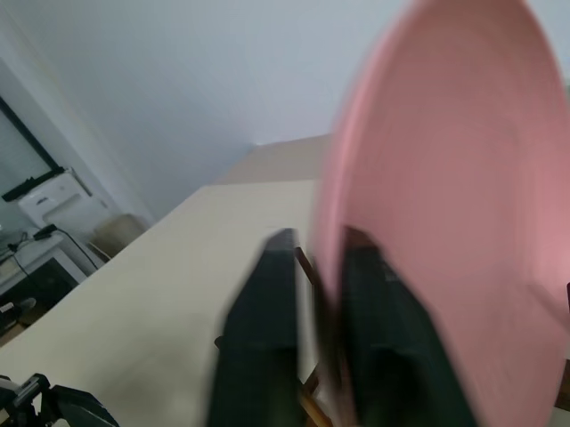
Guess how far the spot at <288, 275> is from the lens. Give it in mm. 70 mm
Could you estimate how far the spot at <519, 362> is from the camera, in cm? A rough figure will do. 16 cm
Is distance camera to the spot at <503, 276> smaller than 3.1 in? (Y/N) N
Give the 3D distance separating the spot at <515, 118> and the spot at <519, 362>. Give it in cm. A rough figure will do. 11 cm
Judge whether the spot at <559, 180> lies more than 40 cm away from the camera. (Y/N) N
